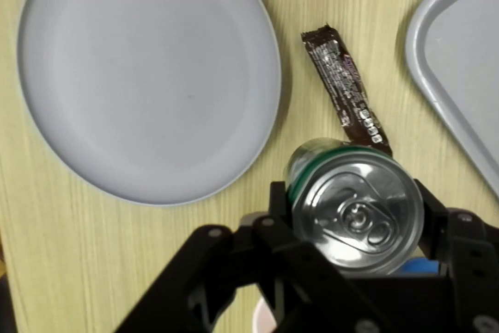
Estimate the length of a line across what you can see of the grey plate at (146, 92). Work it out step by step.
True span ≈ 26.4 cm
Edge pixels: (26, 102), (279, 102)
Apparent span = 279 − 26 = 253 px
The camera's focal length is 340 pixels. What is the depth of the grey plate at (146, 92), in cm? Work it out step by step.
Distance from the camera = focal length × true span ÷ apparent span = 340 × 26.4 ÷ 253 = 35.5 cm
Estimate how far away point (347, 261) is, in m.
0.144
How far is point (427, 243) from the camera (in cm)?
14.0
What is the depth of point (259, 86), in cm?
33.2
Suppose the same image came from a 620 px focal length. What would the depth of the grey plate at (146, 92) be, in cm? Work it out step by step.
Distance from the camera = focal length × true span ÷ apparent span = 620 × 26.4 ÷ 253 = 64.7 cm
